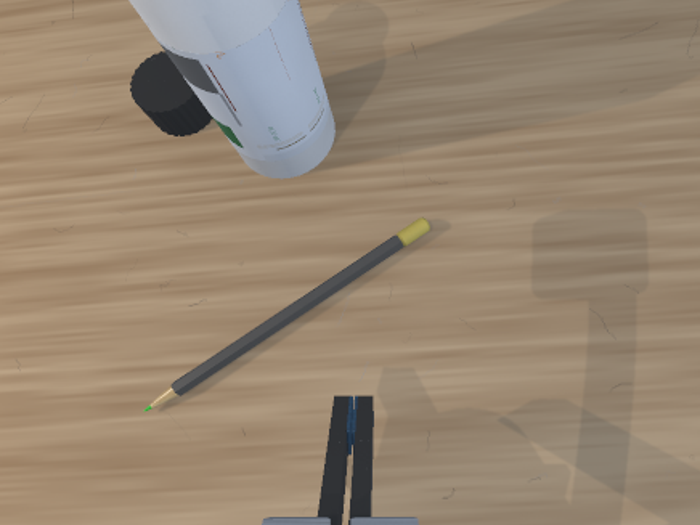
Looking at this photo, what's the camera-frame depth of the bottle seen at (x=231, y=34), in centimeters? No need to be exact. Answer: 14 centimeters
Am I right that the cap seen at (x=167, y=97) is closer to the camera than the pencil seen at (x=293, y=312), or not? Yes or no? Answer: no
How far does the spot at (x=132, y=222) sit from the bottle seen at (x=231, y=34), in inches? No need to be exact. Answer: 5 inches
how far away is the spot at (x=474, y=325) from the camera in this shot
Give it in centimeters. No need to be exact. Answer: 17 centimeters
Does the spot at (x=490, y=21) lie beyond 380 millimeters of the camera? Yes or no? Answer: no
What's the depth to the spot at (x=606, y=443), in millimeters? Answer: 147 millimeters
